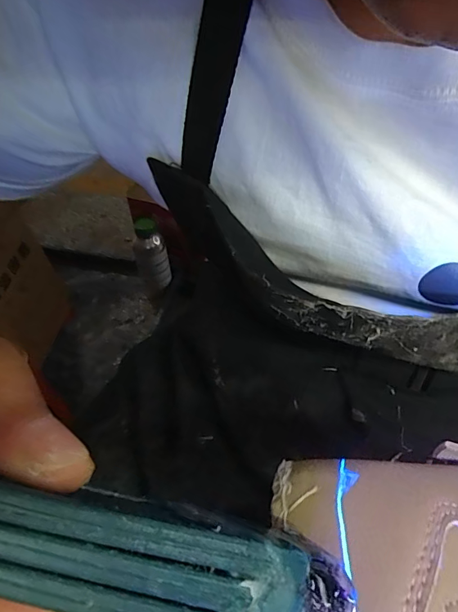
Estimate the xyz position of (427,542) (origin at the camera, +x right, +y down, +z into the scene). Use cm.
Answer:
(5.0, 5.9, 10.7)

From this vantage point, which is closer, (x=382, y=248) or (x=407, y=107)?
(x=407, y=107)

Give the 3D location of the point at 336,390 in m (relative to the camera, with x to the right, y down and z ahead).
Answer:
(0.077, 0.060, 0.308)

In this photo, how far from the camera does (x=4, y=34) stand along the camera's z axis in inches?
8.95

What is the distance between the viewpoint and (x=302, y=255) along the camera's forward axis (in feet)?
0.769

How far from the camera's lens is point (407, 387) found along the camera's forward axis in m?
0.298

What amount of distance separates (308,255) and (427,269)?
0.059 m

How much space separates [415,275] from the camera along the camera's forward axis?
207 millimetres

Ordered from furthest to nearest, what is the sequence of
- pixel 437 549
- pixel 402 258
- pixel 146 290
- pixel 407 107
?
pixel 146 290 → pixel 402 258 → pixel 407 107 → pixel 437 549

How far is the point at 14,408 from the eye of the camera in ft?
0.286

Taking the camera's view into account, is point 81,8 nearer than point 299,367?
Yes

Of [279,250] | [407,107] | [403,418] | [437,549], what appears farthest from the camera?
[403,418]

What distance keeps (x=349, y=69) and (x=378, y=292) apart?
108mm

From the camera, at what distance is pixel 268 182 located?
21.4 cm

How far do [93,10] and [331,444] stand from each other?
0.941ft

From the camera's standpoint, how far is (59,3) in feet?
0.680

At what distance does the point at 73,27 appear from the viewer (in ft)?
0.695

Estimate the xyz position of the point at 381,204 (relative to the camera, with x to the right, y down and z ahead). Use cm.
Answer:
(6.8, -4.5, 19.2)

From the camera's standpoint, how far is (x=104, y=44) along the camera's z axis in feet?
0.690

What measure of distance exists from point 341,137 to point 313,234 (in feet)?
0.154

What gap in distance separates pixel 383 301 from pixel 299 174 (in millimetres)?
85

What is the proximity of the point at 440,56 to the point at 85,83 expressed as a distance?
169mm

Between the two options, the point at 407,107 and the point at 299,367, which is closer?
the point at 407,107
